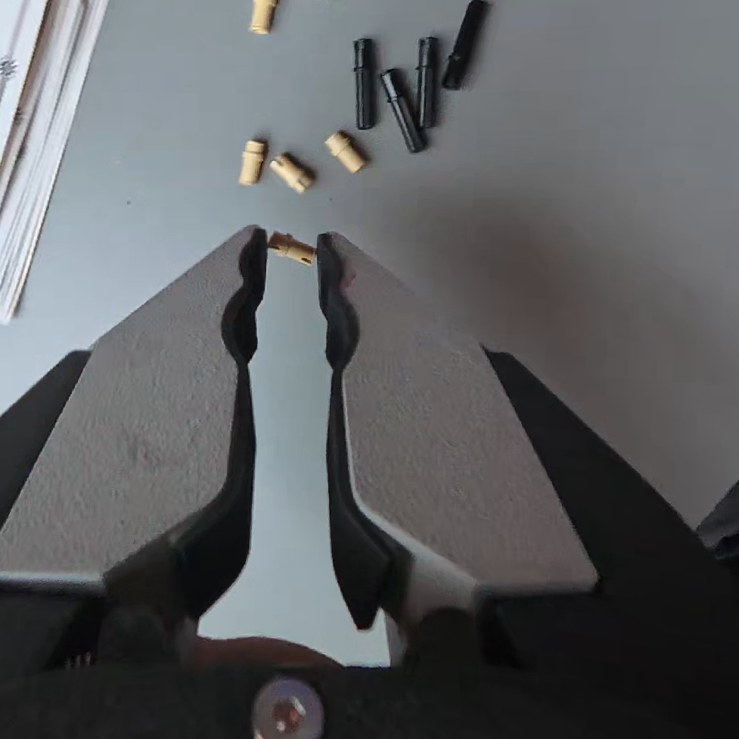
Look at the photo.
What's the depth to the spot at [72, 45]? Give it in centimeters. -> 14.9 centimeters
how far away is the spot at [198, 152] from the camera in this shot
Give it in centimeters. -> 16.4 centimeters
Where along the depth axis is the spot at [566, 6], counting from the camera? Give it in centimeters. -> 16.4 centimeters
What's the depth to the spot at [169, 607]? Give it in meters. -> 0.072 meters
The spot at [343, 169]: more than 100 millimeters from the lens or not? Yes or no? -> yes
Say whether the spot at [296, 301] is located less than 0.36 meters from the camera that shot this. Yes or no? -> yes
